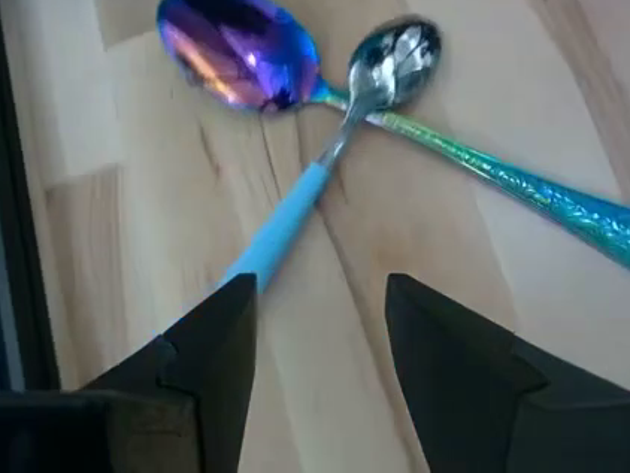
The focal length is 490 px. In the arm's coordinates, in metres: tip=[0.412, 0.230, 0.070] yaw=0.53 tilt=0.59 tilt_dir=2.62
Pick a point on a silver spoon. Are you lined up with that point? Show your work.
Silver spoon: pixel (396, 55)
Spot straight below the gripper: (370, 289)
Offset right in the picture ~ 0.013 m
Offset up in the picture ~ 0.086 m
Picture right, in the arm's axes = (cos(yaw), sin(yaw)) = (cos(0.53), sin(0.53)) = (0.863, 0.506)
Picture up, in the arm's axes = (-sin(yaw), cos(yaw)) = (-0.506, 0.863)
Move = offset right * picture right + offset up * picture up = 0.013 * (0.863, 0.506) + 0.086 * (-0.506, 0.863) = (-0.032, 0.081) m
New position = tip + move = (0.412, 0.230) + (-0.032, 0.081) = (0.380, 0.311) m
Length of the move = sqrt((-0.032)**2 + 0.081**2) = 0.087 m
Lined up (within 0.02 m)? 0.087 >= 0.02, so no
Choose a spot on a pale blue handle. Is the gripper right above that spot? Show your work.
Pale blue handle: pixel (260, 261)
Spot straight below the gripper: (370, 289)
Offset right in the picture ~ -0.039 m
Offset up in the picture ~ 0.011 m
Picture right, in the arm's axes = (cos(yaw), sin(yaw)) = (cos(0.53), sin(0.53)) = (0.863, 0.506)
Picture up, in the arm's axes = (-sin(yaw), cos(yaw)) = (-0.506, 0.863)
Move = offset right * picture right + offset up * picture up = -0.039 * (0.863, 0.506) + 0.011 * (-0.506, 0.863) = (-0.039, -0.010) m
New position = tip + move = (0.412, 0.230) + (-0.039, -0.010) = (0.373, 0.220) m
Length of the move = sqrt((-0.039)**2 + (-0.010)**2) = 0.040 m
Lined up (within 0.02 m)? 0.040 >= 0.02, so no
